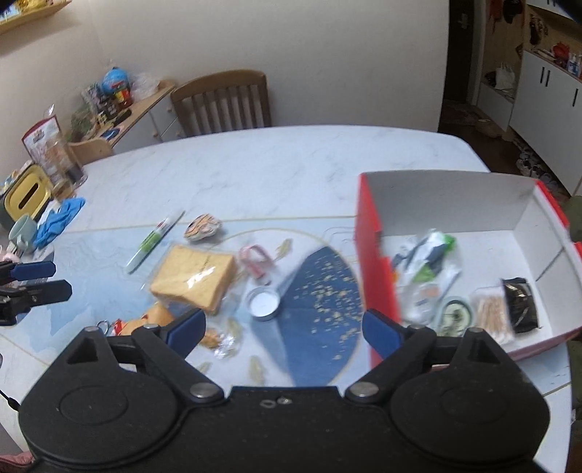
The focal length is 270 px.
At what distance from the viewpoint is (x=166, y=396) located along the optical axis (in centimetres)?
4.9

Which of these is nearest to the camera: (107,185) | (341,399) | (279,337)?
(341,399)

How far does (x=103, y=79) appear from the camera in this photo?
89.0 cm

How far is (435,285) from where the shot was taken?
264 mm

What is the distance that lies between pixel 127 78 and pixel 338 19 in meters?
0.996

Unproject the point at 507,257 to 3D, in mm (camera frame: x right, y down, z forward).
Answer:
(327, 13, 303)

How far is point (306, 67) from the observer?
39.65 inches

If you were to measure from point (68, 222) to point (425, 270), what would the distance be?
2.400ft

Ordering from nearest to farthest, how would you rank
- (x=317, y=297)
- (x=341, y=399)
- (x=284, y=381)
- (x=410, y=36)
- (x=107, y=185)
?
(x=341, y=399)
(x=284, y=381)
(x=317, y=297)
(x=107, y=185)
(x=410, y=36)

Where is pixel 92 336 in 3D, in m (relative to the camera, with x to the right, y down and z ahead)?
(-0.064, 0.029, 0.069)

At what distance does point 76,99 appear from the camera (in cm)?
74.1

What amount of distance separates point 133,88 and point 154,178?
32.53 inches

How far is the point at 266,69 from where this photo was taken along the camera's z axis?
102.1cm

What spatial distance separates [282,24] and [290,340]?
1180 mm

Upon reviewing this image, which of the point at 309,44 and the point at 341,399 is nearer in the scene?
the point at 341,399

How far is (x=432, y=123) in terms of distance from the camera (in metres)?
1.153

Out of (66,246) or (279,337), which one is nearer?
(279,337)

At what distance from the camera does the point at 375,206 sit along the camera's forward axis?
1.037 feet

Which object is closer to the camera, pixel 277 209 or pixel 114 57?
pixel 277 209

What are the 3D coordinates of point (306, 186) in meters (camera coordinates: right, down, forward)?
(0.034, -0.105, 0.448)

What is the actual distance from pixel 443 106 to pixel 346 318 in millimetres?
2976

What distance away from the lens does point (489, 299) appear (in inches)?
9.73
